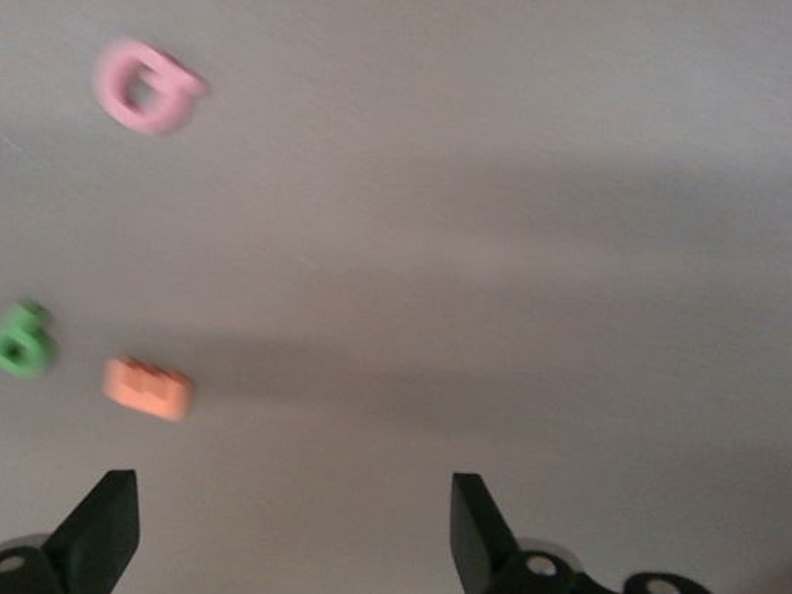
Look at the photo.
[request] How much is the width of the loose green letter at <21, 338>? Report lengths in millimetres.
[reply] ~30 mm
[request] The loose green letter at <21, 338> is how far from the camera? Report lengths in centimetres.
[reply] ~25.9 cm
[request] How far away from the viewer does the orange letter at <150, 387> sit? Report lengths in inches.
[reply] ~10.2 in
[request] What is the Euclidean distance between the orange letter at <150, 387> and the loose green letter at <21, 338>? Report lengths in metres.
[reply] ~0.063 m
